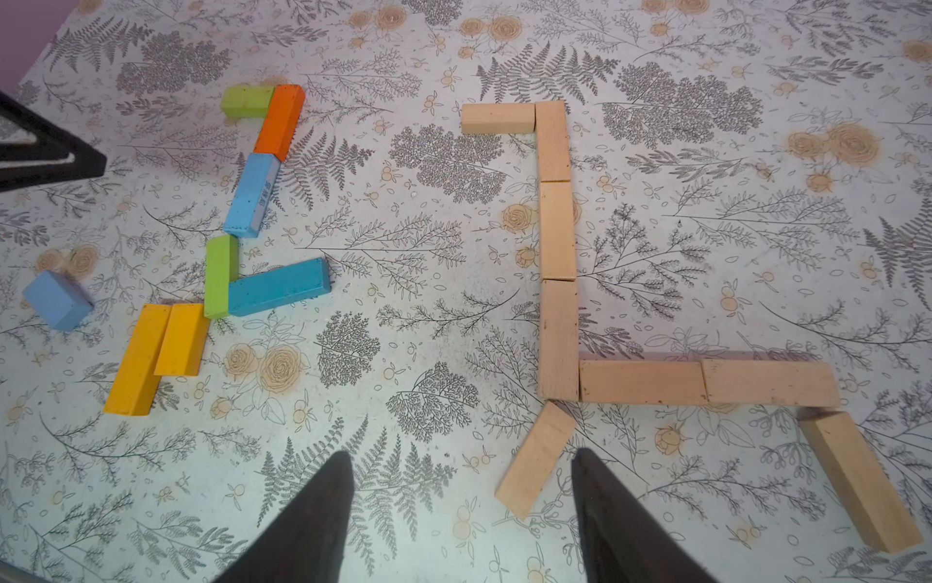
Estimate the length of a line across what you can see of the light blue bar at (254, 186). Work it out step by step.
Actual size ≈ 9.0 cm
Opposite edges: (238, 237), (266, 154)
Size in pixels = √((266 − 238)² + (237 − 154)²) = 88 px
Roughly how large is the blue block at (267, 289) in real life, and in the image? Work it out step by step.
Actual size ≈ 9.5 cm
Opposite edges: (228, 300), (328, 274)
Size in pixels = √((328 − 228)² + (300 − 274)²) = 103 px
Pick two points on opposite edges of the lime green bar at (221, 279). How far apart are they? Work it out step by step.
Actual size ≈ 7.8 cm
Opposite edges: (220, 317), (223, 235)
Size in pixels = √((223 − 220)² + (317 − 235)²) = 82 px
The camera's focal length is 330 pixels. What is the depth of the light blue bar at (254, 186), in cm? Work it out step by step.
Depth = focal length × actual size ÷ size in pixels = 330 × 9.0 ÷ 88 = 33.8 cm
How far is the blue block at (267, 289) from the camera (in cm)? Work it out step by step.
Depth = focal length × actual size ÷ size in pixels = 330 × 9.5 ÷ 103 = 30.4 cm
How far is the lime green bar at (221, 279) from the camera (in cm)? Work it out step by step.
Depth = focal length × actual size ÷ size in pixels = 330 × 7.8 ÷ 82 = 31.4 cm
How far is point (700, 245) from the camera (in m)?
0.292
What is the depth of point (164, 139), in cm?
38.8
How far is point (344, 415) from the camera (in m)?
0.274
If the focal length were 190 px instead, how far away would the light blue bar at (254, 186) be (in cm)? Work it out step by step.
Depth = focal length × actual size ÷ size in pixels = 190 × 9.0 ÷ 88 = 19.4 cm
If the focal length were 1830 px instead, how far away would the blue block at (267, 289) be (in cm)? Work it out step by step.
Depth = focal length × actual size ÷ size in pixels = 1830 × 9.5 ÷ 103 = 168.8 cm
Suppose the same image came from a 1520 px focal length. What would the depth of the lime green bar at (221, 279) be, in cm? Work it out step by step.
Depth = focal length × actual size ÷ size in pixels = 1520 × 7.8 ÷ 82 = 144.6 cm
